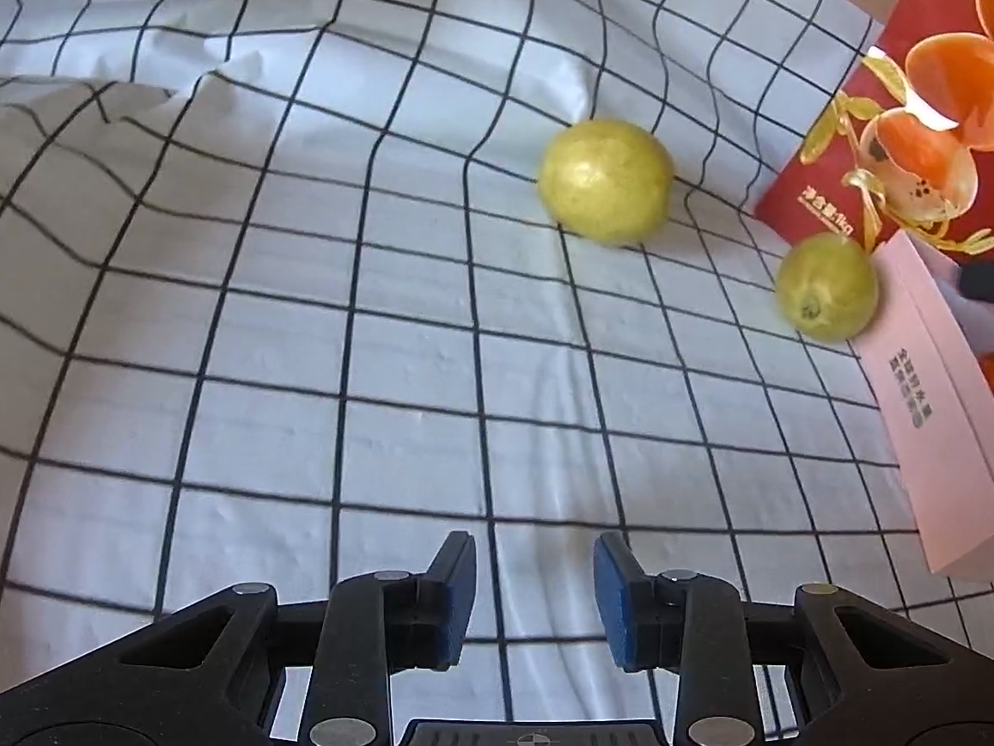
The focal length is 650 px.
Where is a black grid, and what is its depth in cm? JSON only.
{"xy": [264, 354], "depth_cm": 19.9}
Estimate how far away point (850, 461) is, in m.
0.283
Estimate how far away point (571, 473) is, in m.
0.217
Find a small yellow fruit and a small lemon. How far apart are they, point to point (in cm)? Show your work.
Small yellow fruit: at (827, 280), depth ≈ 29.5 cm
Small lemon: at (603, 171), depth ≈ 27.0 cm
Offset across the image ≈ 12.4 cm
Depth offset = 29.5 − 27.0 = 2.5 cm
Distance = √(offset across the image² + depth offset²) = √(12.4² + 2.5²) = 12.6 cm
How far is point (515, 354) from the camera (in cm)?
24.1
